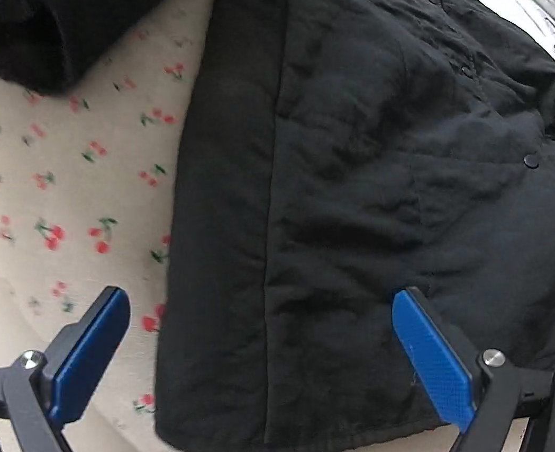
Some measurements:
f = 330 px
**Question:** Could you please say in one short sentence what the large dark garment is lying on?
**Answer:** The black garment is lying on an off-white fabric with a cherry print.

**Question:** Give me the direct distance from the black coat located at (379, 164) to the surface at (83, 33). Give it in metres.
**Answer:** They're about 0.180 m apart.

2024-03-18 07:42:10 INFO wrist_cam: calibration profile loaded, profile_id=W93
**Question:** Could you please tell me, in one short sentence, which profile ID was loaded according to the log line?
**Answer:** The loaded profile ID was W93.

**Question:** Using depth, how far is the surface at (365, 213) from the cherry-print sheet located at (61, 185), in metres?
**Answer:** Looks like 0.153 m.

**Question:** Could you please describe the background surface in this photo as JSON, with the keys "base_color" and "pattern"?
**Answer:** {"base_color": "off-white", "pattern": "small red cherries with green leaves"}

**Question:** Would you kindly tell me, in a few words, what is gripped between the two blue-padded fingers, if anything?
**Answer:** Nothing is gripped

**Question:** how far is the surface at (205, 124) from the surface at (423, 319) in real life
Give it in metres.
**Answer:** It comes to 0.130 m.

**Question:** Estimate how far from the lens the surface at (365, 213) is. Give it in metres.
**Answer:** The surface at (365, 213) sits about 0.161 m away.

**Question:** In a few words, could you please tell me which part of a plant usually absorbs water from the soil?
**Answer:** The roots

